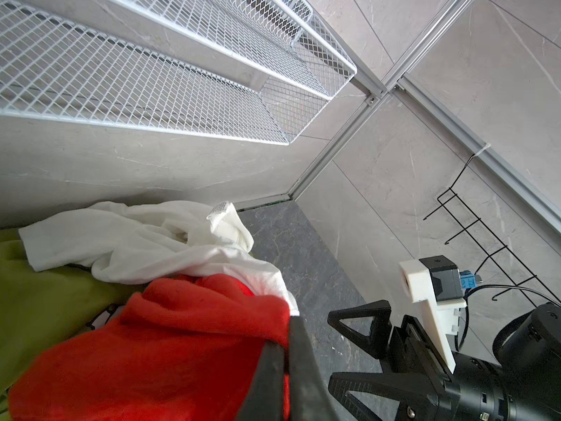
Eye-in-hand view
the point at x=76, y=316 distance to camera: 25.4 cm
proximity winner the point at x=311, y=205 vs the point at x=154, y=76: the point at x=154, y=76
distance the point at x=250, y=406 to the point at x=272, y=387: 0.7 cm
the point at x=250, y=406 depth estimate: 5.8 cm
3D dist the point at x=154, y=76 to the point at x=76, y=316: 25.0 cm
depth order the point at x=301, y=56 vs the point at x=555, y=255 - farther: the point at x=555, y=255
